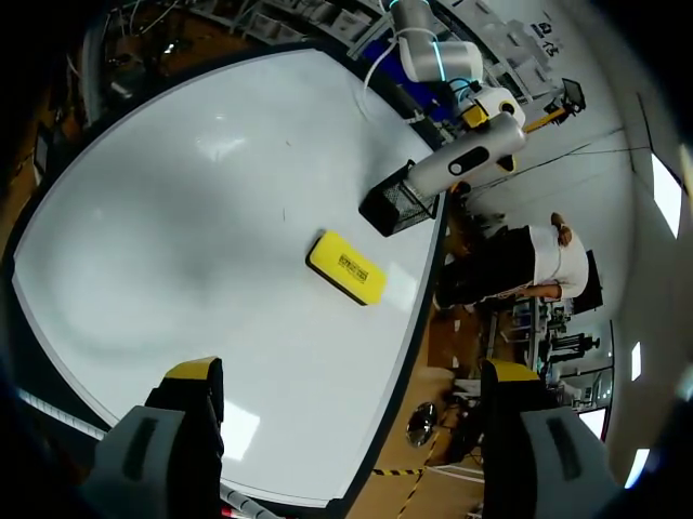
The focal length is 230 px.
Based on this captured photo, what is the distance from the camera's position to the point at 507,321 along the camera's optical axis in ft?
8.855

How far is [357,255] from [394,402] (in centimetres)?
23.7

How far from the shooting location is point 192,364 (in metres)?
0.071

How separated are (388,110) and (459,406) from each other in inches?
84.57

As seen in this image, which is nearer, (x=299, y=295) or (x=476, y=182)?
(x=299, y=295)

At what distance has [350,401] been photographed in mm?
266

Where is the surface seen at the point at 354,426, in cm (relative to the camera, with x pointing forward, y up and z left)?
(25.7, -22.3, -0.3)

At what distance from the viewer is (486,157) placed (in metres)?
0.212

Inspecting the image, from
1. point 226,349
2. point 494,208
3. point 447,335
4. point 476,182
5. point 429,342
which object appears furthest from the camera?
point 494,208

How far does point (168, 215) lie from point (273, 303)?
16.3cm

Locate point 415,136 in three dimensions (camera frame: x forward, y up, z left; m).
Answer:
(0.590, 0.384, -0.189)

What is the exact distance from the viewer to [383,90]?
570mm

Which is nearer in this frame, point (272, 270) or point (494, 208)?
point (272, 270)

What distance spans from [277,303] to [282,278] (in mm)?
30

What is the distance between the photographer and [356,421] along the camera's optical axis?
26.1 centimetres

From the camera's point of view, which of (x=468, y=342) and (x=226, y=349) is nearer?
(x=226, y=349)

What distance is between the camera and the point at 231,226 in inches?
9.31

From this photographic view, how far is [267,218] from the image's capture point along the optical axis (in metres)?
0.267

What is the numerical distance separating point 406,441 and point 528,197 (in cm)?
282.6

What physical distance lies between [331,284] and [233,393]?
0.183 metres

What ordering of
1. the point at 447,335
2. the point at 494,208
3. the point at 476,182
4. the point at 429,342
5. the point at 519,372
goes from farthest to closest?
the point at 494,208, the point at 476,182, the point at 429,342, the point at 447,335, the point at 519,372

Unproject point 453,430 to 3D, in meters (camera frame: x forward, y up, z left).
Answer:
(1.299, -1.296, -0.787)

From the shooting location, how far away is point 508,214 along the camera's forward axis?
7.787ft
